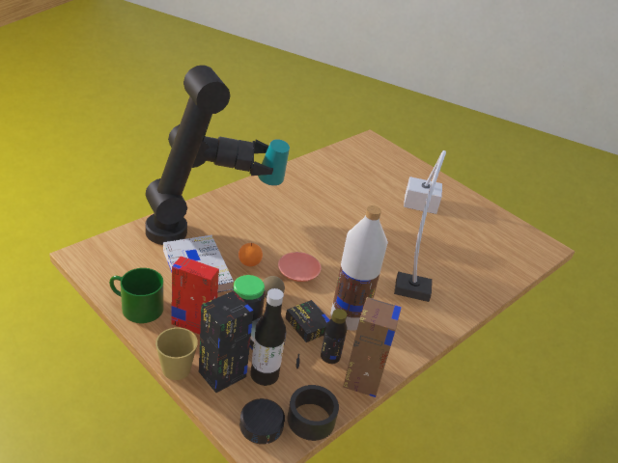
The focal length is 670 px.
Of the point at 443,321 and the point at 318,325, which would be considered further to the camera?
the point at 443,321

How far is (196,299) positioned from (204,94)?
1.484 ft

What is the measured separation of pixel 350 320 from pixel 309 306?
0.099 meters

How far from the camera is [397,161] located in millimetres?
2145

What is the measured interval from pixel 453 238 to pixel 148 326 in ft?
2.864

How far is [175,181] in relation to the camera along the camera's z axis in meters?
1.592

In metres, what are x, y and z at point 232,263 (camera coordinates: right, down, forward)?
(-0.191, 0.080, 1.652)

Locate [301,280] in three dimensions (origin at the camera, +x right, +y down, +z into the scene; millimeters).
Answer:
(-17, 117, 1602)

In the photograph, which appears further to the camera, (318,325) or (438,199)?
(438,199)

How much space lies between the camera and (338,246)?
1.761 metres

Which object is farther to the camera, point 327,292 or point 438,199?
point 438,199

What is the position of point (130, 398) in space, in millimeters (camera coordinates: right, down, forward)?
(-587, 552, 2188)

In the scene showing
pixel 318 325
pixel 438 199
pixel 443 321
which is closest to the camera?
pixel 318 325

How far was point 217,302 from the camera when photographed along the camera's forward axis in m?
1.264

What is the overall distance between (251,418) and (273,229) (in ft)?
2.088

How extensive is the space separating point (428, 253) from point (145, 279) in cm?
74.9

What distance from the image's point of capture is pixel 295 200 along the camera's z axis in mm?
1903

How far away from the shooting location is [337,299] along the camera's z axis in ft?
4.914

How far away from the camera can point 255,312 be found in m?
1.467

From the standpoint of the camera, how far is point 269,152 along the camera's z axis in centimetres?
169.2

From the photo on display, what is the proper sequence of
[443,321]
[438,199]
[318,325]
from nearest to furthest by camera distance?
[318,325]
[443,321]
[438,199]

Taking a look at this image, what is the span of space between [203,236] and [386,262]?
0.477m

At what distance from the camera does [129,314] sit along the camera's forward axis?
57.01 inches
